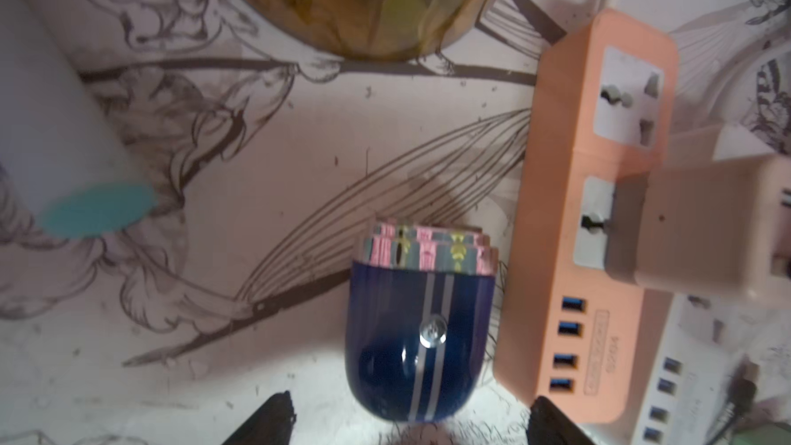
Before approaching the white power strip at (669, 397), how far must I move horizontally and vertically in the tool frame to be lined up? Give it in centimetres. right 12.1 cm, down 3.5 cm
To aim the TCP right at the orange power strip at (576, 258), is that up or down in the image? up
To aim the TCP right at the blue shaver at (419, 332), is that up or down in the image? up
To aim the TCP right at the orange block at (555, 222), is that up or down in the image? up
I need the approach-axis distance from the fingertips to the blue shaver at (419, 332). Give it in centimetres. 1.7 cm
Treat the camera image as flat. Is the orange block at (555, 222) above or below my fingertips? above
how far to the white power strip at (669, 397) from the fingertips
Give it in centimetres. 13.0 cm
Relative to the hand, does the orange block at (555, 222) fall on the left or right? right
